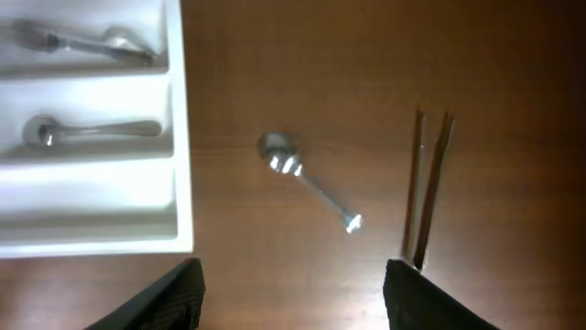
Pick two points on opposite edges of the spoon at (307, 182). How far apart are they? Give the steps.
Real span ≈ 18.8 cm
Endpoints: (262, 134), (353, 231)
Apparent span = √((353 − 262)² + (231 − 134)²) = 133 px
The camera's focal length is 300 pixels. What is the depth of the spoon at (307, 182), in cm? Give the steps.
Distance from the camera = focal length × real span ÷ apparent span = 300 × 18.8 ÷ 133 = 42.4 cm
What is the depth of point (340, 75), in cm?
41.2
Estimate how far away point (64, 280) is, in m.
0.423
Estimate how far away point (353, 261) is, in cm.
42.6
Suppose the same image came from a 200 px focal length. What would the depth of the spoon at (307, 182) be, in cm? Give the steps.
Distance from the camera = focal length × real span ÷ apparent span = 200 × 18.8 ÷ 133 = 28.3 cm
